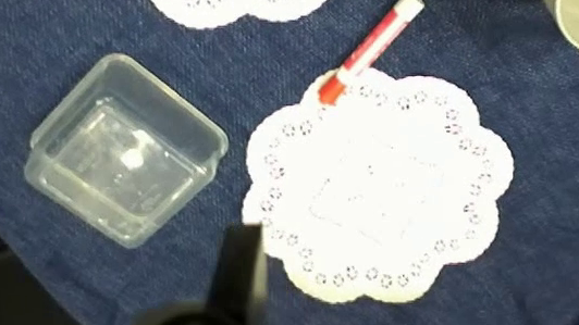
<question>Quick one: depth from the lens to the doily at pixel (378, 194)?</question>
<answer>73.6 cm</answer>
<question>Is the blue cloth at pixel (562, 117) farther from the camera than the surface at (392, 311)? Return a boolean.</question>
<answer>false</answer>
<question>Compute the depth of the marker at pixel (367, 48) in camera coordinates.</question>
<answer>64.7 cm</answer>
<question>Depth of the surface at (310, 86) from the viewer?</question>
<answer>67.4 cm</answer>
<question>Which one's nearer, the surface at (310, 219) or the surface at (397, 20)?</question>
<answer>the surface at (397, 20)</answer>
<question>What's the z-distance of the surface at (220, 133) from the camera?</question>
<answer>69.2 cm</answer>
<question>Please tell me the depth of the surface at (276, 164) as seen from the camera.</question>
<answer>71.3 cm</answer>
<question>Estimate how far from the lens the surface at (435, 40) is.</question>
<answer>65.7 cm</answer>
